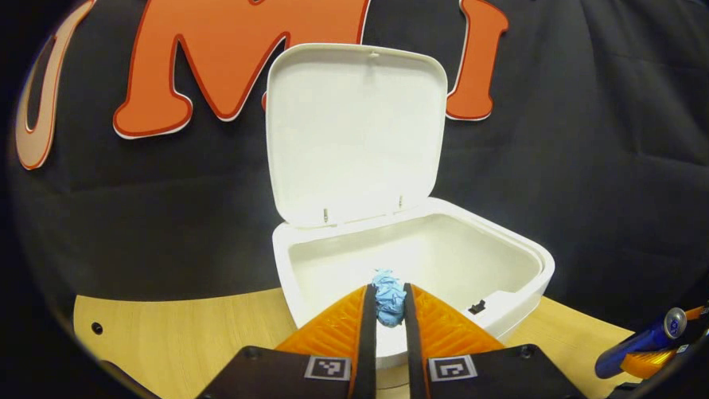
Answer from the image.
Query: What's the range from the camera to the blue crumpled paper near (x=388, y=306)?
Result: 124 mm
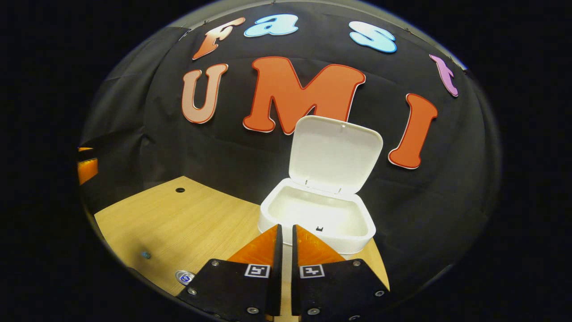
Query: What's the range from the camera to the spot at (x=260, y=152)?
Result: 508 mm
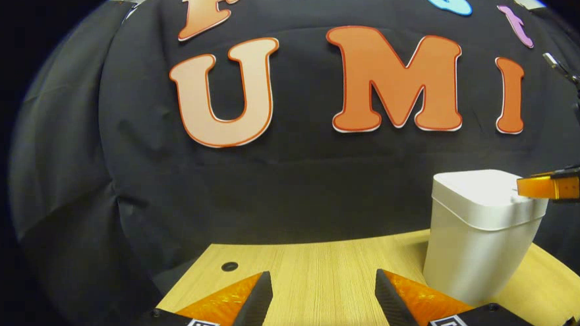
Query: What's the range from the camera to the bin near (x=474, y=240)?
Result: 208 mm
